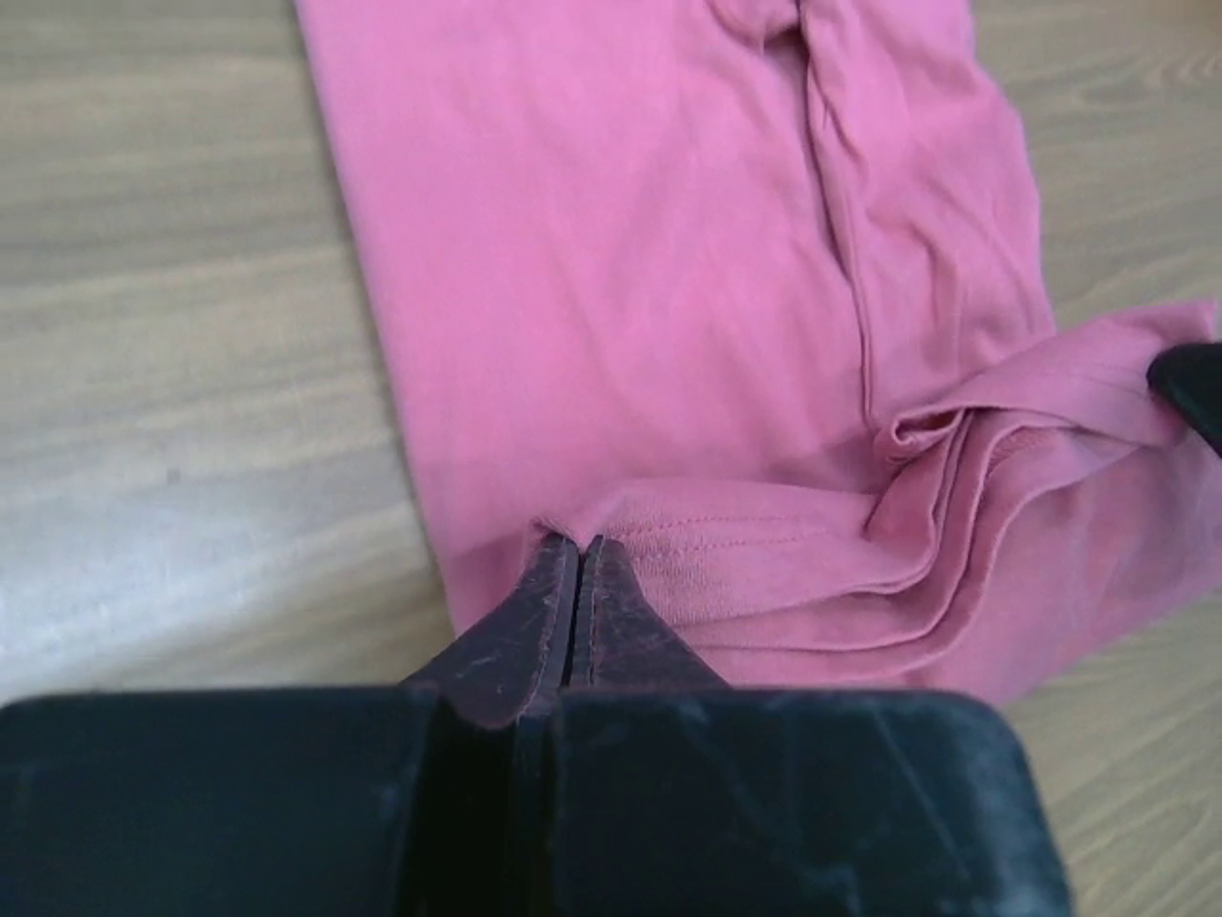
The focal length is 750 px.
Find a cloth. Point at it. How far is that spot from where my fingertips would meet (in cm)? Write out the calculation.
Where the fingertips would meet: at (586, 550), depth ≈ 14.9 cm
Cloth: at (701, 253), depth ≈ 23.6 cm
Ahead = object depth − fingertip depth = 23.6 − 14.9 = 8.7 cm
Right of the fingertips ≈ 3.3 cm
Down from the fingertips ≈ -8.5 cm
Distance = √(ahead² + right² + down²) = √(8.7² + 3.3² + (-8.5)²) = 12.6 cm
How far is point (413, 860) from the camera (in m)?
0.039
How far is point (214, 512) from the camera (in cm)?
18.3
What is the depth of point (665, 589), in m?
0.172
